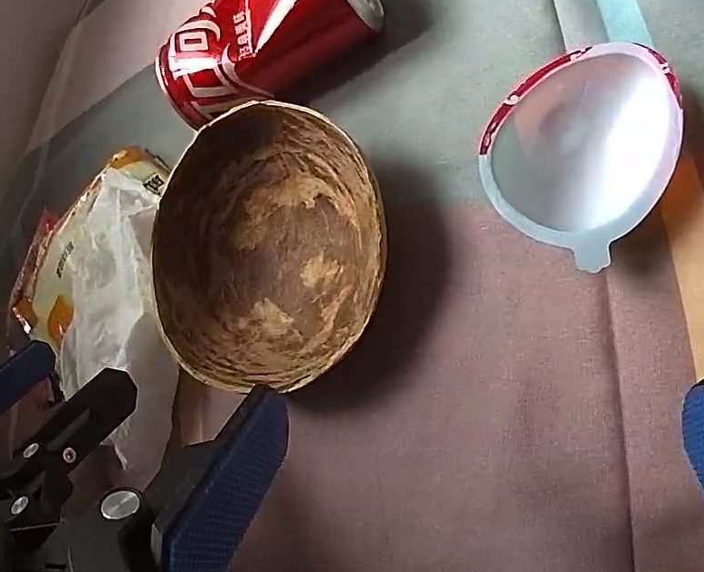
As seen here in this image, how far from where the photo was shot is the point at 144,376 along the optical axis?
227mm

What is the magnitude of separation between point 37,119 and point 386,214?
0.405 metres

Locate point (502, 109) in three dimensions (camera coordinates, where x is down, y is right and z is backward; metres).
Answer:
(-0.053, 0.044, -0.157)

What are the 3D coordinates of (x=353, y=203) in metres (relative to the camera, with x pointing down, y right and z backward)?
(-0.030, 0.000, -0.204)

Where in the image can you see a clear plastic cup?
[585,148]

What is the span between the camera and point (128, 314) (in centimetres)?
23.0

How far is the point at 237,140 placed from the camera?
21.3 centimetres

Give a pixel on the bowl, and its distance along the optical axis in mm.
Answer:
(273,239), 225 mm

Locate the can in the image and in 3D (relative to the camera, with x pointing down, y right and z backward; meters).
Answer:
(269, 22), at (-0.104, -0.038, -0.206)

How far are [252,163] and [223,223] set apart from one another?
0.090 feet

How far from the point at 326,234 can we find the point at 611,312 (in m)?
0.110

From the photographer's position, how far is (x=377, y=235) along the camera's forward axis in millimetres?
176

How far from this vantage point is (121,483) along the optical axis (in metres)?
0.257

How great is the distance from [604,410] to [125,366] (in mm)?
185

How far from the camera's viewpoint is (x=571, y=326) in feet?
0.527

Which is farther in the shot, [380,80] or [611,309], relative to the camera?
[380,80]

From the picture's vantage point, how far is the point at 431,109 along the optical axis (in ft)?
0.675

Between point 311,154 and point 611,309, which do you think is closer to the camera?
point 611,309

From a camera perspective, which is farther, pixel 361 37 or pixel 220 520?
pixel 361 37

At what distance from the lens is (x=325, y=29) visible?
20.6cm
